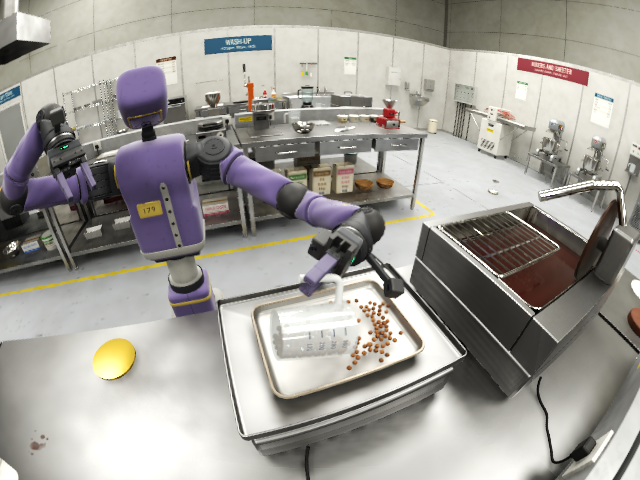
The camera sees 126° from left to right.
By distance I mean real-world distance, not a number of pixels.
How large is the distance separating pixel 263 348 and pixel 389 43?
7458mm

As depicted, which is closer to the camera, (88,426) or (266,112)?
(88,426)

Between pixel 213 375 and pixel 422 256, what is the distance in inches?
21.50

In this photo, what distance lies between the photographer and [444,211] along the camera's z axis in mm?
3084

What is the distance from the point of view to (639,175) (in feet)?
8.899

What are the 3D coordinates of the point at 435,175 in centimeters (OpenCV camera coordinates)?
(176.2, -98.4, 412.2)

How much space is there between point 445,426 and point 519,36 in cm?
1157.2

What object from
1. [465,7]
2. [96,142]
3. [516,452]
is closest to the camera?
[516,452]

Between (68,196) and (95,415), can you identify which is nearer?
(68,196)

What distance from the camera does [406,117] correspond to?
22.981ft

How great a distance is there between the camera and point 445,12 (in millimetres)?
9092

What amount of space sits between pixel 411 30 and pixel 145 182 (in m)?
12.761

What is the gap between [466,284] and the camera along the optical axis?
21.33 inches

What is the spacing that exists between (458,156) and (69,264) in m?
6.360

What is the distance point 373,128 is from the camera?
2657 mm

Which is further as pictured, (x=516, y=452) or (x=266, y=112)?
(x=266, y=112)

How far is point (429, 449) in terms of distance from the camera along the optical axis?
389mm

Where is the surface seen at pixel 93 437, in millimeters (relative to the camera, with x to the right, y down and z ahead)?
(-438, 382, 346)

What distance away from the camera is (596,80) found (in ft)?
9.839

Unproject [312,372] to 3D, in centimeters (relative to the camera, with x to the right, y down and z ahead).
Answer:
(-1.2, 20.4, 41.6)

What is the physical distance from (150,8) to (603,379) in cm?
1132.6

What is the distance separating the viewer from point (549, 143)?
4.036m

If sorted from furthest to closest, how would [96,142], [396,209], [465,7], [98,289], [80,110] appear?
[465,7]
[80,110]
[396,209]
[96,142]
[98,289]
